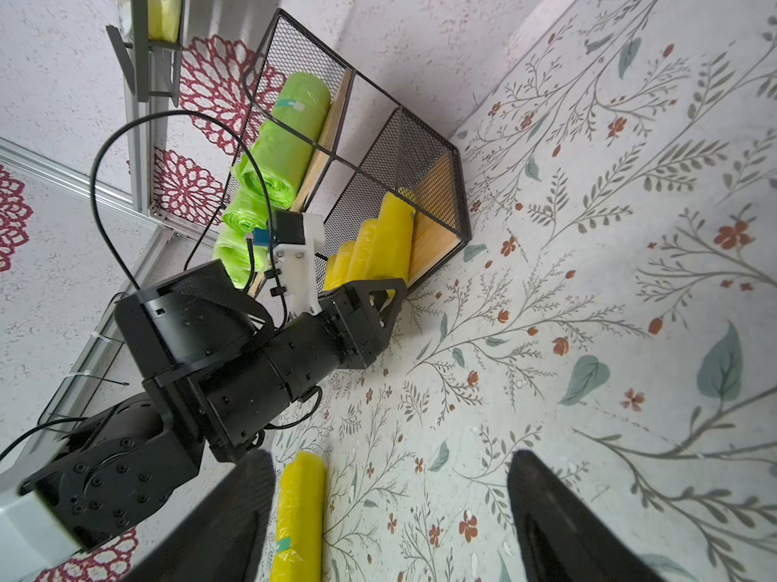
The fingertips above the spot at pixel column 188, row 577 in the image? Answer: Yes.
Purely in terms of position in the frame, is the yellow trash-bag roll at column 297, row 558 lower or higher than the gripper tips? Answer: The yellow trash-bag roll at column 297, row 558 is lower in the frame.
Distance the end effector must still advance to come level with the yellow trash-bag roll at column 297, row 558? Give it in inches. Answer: Approximately 4.7 in.
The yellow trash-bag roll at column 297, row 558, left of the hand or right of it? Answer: Hmm, left.
